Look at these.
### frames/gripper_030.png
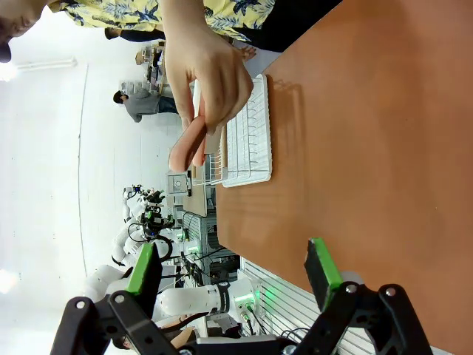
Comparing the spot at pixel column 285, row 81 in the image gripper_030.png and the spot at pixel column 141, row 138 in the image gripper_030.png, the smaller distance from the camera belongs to the spot at pixel column 285, row 81 in the image gripper_030.png.
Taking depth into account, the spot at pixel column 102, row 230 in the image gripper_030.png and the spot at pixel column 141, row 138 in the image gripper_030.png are 2.06 m apart.
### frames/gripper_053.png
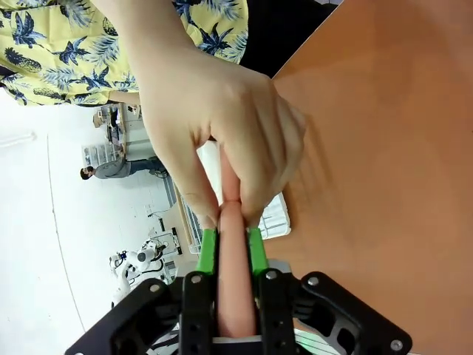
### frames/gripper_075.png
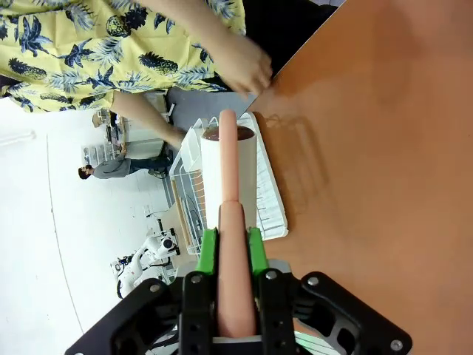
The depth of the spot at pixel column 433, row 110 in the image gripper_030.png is 0.28 m.
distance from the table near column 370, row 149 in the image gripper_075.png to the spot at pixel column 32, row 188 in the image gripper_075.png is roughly 5.70 m
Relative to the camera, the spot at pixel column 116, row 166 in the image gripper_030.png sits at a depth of 5.03 m.
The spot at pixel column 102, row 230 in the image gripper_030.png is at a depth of 4.82 m.
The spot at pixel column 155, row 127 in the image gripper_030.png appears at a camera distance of 5.44 m.
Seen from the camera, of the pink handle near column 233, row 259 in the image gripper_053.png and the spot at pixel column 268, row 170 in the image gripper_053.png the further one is the spot at pixel column 268, row 170 in the image gripper_053.png.
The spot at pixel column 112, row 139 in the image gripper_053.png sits 4.86 m from the camera.
